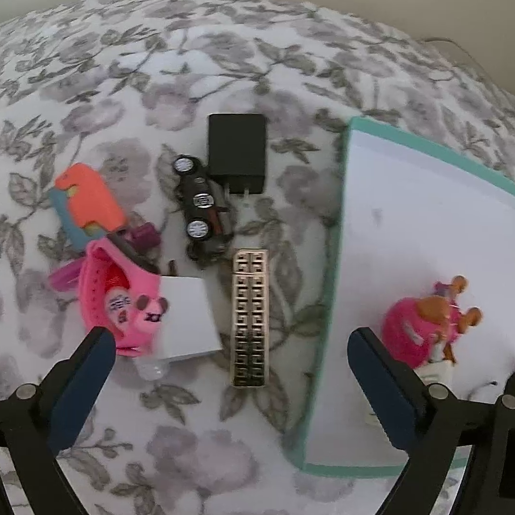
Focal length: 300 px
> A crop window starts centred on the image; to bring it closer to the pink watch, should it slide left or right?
Left
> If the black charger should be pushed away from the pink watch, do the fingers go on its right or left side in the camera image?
Left
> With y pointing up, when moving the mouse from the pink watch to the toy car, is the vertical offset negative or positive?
Positive
